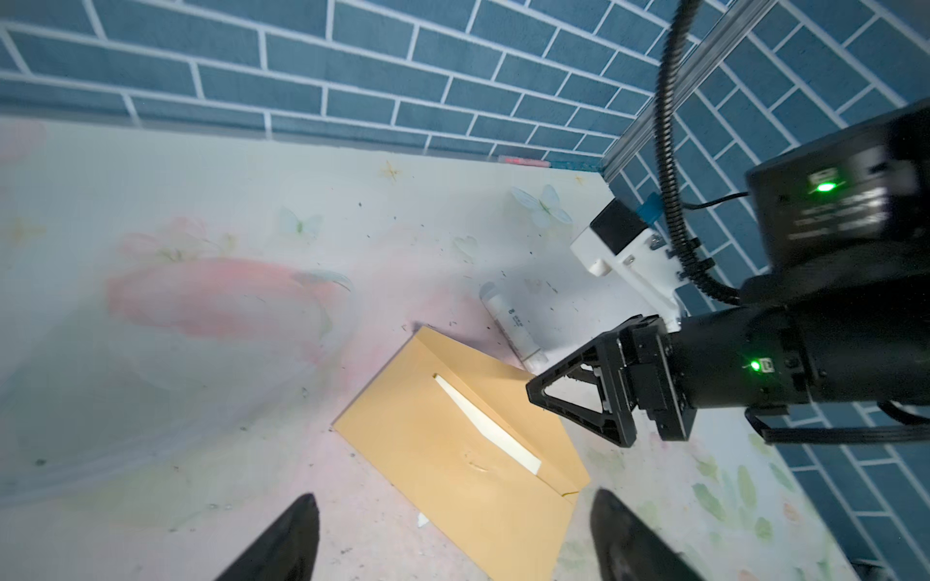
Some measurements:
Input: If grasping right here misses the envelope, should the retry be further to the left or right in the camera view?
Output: right
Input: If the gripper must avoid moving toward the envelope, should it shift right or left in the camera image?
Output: left
